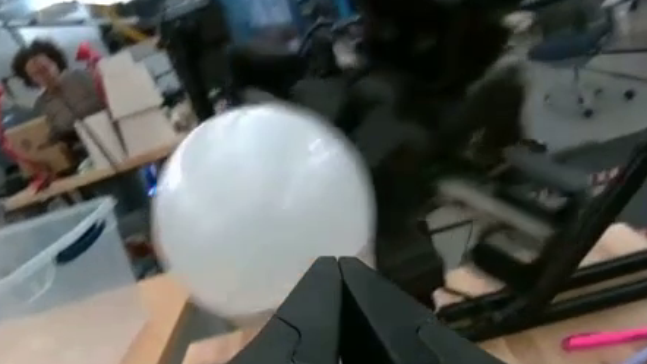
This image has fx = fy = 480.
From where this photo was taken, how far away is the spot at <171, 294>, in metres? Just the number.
1.013
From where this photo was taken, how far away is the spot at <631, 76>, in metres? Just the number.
4.047
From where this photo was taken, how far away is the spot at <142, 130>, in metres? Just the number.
2.262
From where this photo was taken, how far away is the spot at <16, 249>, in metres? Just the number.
0.892
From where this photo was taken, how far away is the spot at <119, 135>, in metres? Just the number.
2.275
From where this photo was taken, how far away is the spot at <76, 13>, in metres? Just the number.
4.932
